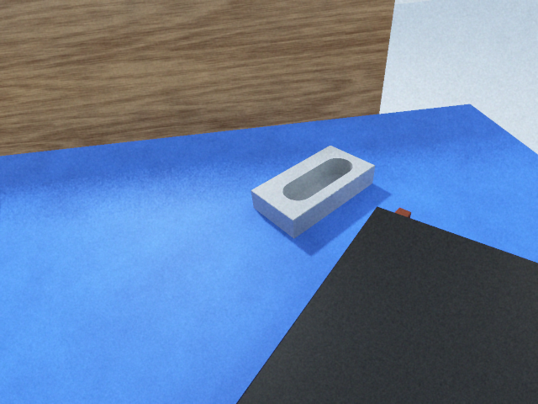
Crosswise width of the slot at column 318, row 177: 2.9 cm
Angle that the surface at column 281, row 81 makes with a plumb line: 0°
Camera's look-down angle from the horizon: 40°
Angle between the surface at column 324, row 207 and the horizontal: 90°
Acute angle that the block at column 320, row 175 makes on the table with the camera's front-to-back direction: 55°
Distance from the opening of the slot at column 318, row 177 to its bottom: 2.0 cm
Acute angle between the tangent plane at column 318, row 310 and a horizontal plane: 0°
